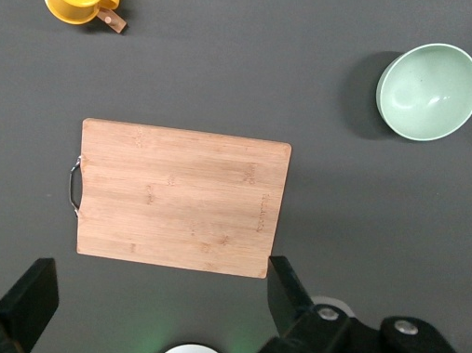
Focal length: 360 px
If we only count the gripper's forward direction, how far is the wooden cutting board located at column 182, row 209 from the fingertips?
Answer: The wooden cutting board located at column 182, row 209 is 42.3 cm ahead.
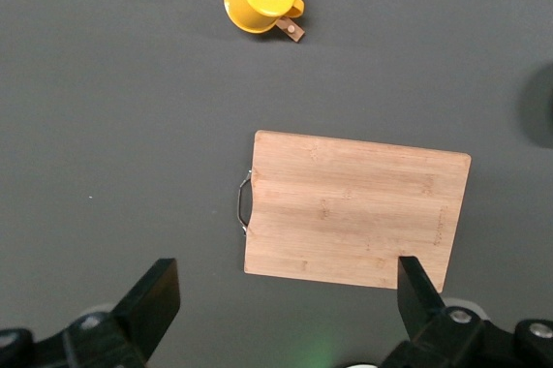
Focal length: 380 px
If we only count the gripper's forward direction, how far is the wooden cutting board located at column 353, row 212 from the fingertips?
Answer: The wooden cutting board located at column 353, row 212 is 41.7 cm ahead.
